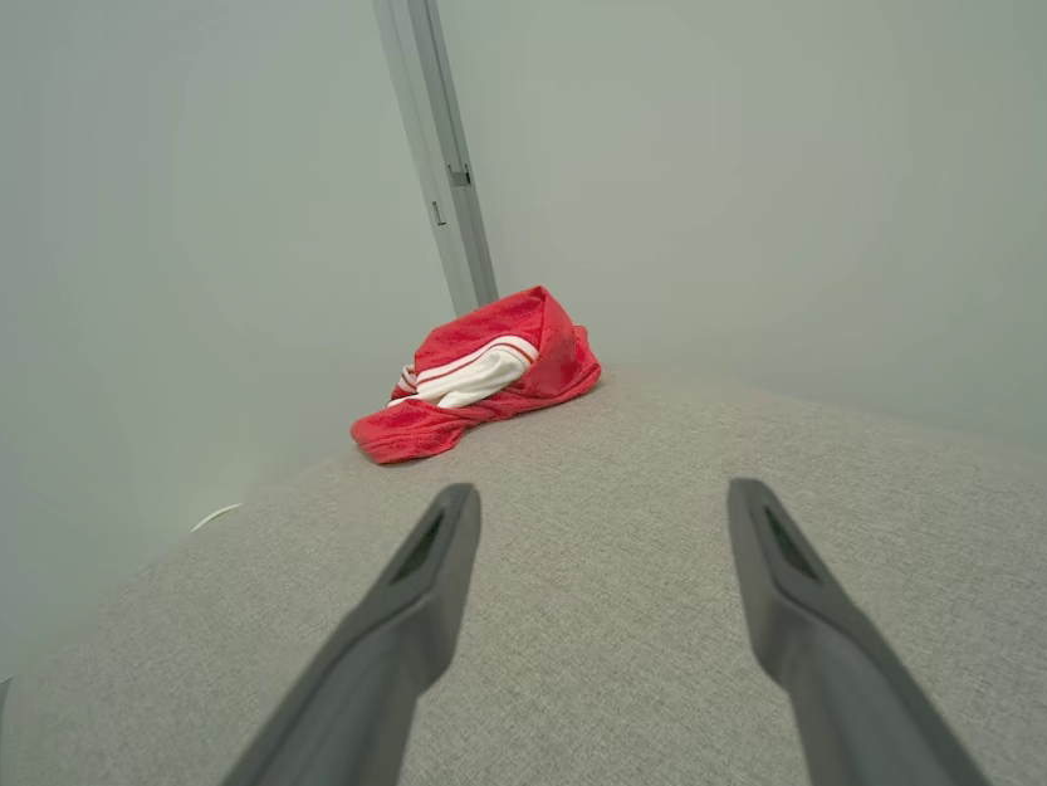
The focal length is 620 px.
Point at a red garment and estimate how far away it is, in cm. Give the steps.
Position in the image: (515, 335)
Endpoints: (353, 424), (583, 329)
Size in pixels = √((583 − 353)² + (424 − 329)²) = 249 px
Actual size ≈ 19.6 cm
Depth = focal length × actual size ÷ size in pixels = 620 × 19.6 ÷ 249 = 48.8 cm
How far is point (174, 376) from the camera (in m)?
0.800
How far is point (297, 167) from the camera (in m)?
0.838
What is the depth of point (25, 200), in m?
0.658
